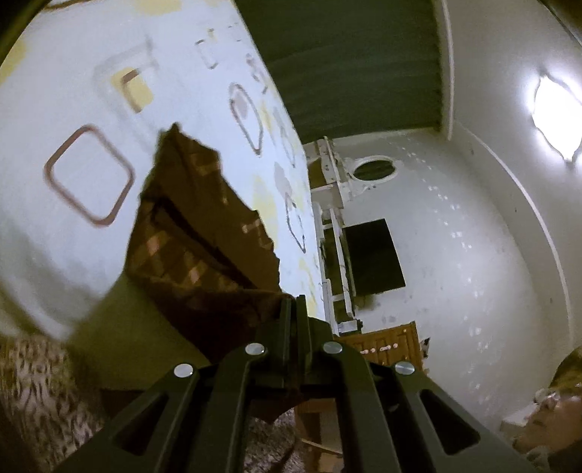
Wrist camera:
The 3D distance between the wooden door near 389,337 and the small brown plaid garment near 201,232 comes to 5.3 ft.
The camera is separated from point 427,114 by 9.3 ft.
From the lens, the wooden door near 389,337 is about 4.8 ft away.
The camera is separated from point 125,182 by 0.7 ft.
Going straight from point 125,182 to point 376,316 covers 7.1 ft.
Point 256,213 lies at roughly 1.8 ft from the camera.
